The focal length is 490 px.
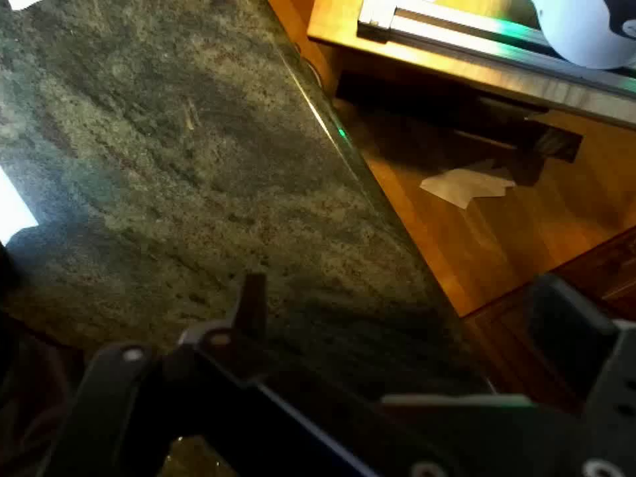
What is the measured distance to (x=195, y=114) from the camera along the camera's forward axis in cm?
45.6

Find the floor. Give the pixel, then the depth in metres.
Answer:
(472, 265), 1.348 metres

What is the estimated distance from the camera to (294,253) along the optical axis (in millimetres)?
483

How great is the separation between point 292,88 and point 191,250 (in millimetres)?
190

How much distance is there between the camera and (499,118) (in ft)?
3.933

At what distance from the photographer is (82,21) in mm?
446

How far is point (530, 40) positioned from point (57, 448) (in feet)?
1.452

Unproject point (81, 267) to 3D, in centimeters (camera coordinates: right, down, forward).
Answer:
(-25.2, 3.1, 51.0)

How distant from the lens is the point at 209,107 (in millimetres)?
452

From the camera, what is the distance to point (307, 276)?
48.8 centimetres

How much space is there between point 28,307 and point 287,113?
1.175ft

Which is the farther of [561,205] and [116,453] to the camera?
[561,205]

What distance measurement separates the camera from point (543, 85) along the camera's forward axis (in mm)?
421

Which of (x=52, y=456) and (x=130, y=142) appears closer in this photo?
(x=52, y=456)

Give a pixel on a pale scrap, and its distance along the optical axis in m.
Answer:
(468, 186), 1.306 m

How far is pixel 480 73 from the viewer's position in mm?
421

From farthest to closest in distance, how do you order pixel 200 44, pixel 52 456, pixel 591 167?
pixel 591 167 > pixel 200 44 > pixel 52 456

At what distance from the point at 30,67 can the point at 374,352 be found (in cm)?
44.0

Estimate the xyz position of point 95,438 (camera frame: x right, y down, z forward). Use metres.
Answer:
(-0.039, 0.035, 0.083)
